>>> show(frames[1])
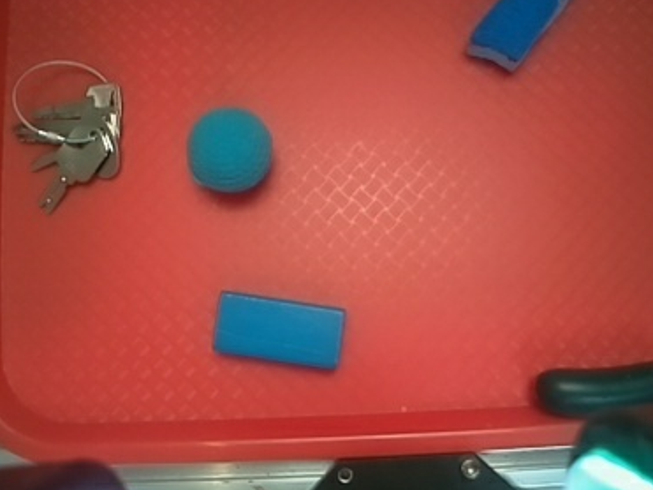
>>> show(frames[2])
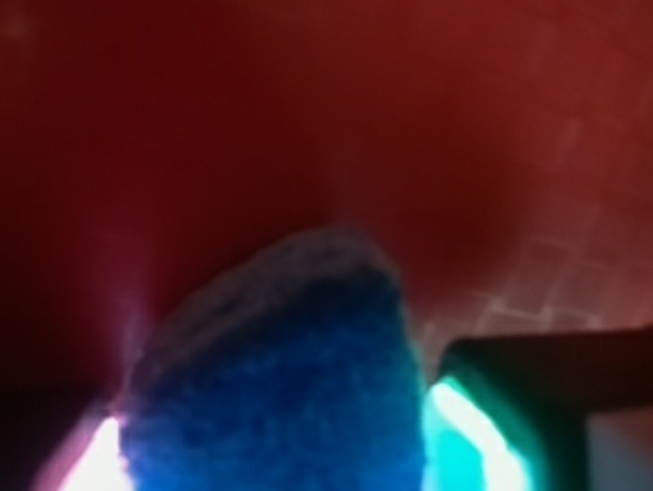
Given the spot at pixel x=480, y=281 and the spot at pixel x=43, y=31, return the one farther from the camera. the spot at pixel x=480, y=281
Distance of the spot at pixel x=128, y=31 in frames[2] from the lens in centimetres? about 5.6 centimetres
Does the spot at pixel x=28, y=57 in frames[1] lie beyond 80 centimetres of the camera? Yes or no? no
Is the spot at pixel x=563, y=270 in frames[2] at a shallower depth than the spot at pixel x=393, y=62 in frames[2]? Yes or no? no
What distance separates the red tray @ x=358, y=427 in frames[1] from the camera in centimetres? about 27.0 centimetres
